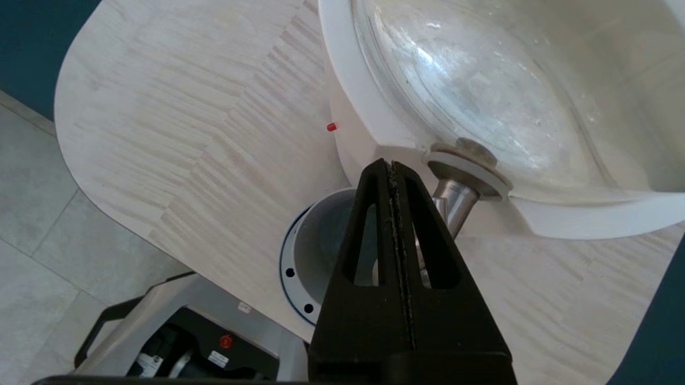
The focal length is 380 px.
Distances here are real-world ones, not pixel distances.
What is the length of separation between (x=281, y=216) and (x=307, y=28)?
7.85 inches

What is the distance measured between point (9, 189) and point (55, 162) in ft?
0.566

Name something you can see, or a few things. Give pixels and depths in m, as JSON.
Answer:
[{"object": "tap", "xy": [458, 201], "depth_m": 0.139}]

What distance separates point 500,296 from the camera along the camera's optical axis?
357 millimetres

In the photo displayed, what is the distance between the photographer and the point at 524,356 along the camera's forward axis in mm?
349

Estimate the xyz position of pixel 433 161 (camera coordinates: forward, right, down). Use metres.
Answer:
(0.136, 0.033, -0.011)

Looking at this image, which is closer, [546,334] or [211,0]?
[546,334]

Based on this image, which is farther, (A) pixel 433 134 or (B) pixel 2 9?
(B) pixel 2 9

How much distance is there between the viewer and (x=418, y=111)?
0.456 ft

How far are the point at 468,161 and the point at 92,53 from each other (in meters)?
0.435

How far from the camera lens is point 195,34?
40.1cm

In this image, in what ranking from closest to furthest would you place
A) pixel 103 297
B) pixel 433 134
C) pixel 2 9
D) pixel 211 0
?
pixel 433 134
pixel 211 0
pixel 2 9
pixel 103 297

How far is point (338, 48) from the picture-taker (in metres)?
0.143

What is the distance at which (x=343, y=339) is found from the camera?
7.0 cm

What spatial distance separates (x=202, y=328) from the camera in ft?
2.911

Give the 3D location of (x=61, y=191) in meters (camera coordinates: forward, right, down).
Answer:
(1.226, -0.910, -0.002)

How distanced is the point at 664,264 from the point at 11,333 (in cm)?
161.2

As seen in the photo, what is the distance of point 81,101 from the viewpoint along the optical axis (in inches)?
15.67
